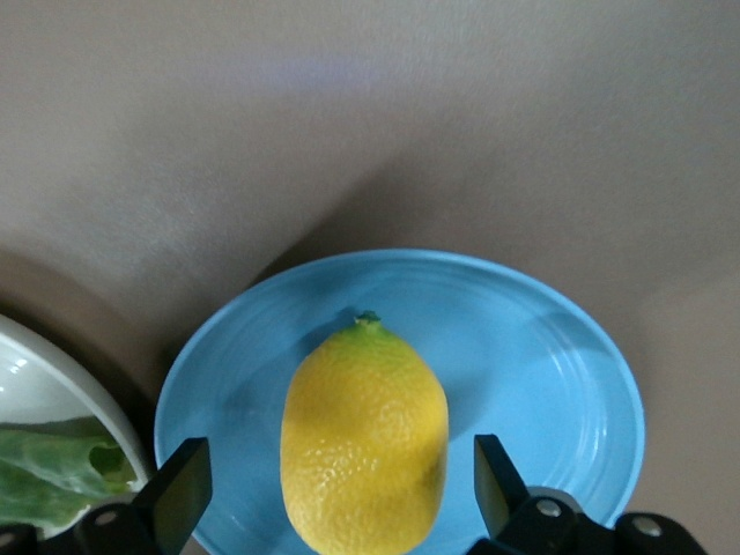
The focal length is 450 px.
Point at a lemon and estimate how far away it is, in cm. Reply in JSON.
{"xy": [363, 434], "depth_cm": 14.0}
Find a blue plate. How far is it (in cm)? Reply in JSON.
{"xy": [530, 372], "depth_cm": 18.8}
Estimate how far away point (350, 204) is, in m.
0.17
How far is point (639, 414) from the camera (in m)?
0.17
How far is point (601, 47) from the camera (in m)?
0.15
